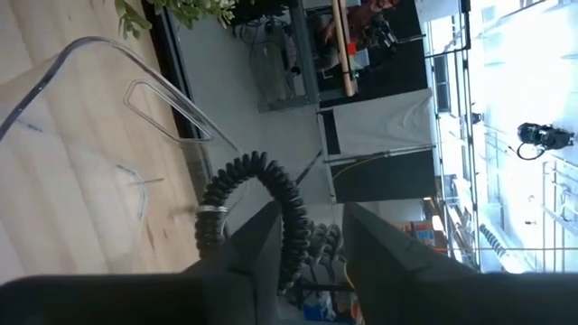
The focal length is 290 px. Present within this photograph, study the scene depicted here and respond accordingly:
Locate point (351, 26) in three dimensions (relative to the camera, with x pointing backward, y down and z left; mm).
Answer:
(-2537, -1198, -567)

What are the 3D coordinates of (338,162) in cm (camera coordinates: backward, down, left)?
(-519.2, -2.7, -91.3)

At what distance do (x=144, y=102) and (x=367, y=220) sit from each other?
27.4cm

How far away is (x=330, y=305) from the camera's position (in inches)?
117.42

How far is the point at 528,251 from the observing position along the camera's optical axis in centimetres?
371.3

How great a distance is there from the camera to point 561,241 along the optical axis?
3392 millimetres

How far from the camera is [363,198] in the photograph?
17.276ft

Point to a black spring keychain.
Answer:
(293, 217)

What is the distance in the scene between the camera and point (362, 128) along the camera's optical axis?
195.79 inches

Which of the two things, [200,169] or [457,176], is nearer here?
[200,169]

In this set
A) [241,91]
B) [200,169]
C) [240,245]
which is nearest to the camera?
[240,245]

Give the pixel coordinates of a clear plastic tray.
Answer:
(86, 117)

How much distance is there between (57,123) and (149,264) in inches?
5.56

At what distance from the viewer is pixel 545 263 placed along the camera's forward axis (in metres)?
3.559

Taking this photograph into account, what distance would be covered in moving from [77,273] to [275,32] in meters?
3.254

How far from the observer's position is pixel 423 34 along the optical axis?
4.161 meters

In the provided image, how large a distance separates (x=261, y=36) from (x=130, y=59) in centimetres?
283.0

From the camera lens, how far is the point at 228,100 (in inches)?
87.40

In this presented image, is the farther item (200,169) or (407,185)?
(407,185)
